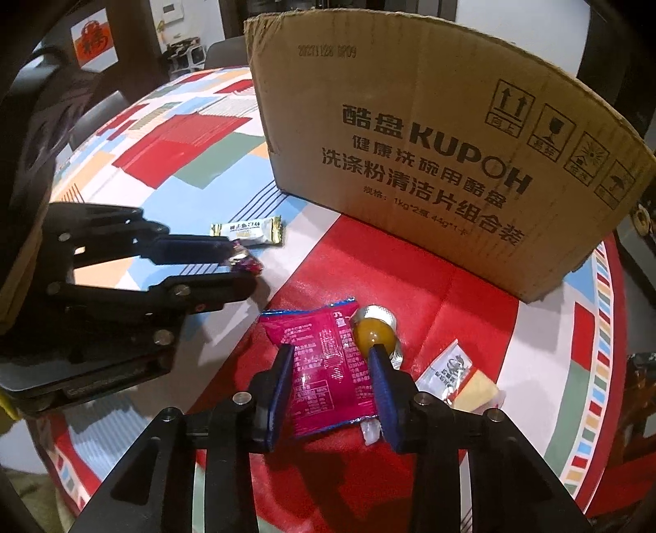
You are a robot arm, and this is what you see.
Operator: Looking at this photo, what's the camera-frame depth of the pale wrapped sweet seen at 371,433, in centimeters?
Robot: Looks like 11.3 cm.
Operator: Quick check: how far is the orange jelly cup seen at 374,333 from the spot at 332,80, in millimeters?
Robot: Close to 137 mm.
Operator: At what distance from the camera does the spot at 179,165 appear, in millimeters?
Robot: The camera is 250 mm from the spot at 179,165.
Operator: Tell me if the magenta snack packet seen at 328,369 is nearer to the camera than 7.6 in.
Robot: yes
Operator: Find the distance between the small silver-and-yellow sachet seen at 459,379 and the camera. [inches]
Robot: That's 4.9 in.
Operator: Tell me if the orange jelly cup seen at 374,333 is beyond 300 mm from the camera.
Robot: no
